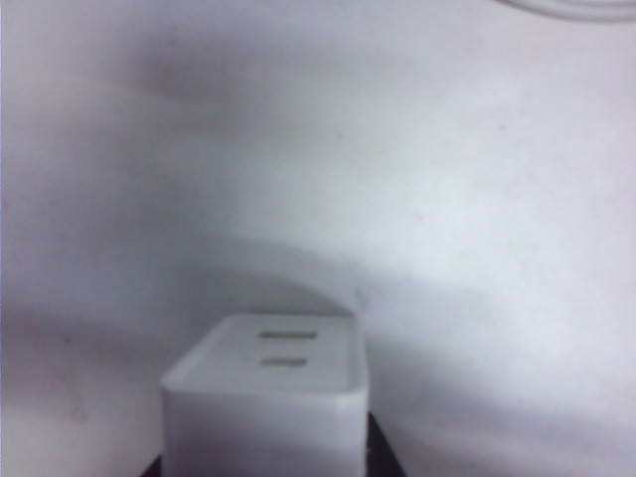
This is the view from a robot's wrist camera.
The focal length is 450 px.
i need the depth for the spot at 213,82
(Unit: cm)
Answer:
about 10.9 cm
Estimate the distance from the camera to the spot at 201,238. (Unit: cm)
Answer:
about 11.4 cm
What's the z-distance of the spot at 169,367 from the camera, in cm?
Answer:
about 11.9 cm
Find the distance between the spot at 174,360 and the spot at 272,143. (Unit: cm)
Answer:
about 6.2 cm
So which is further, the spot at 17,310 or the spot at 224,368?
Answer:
the spot at 17,310
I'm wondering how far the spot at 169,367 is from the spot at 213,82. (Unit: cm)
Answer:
about 7.3 cm
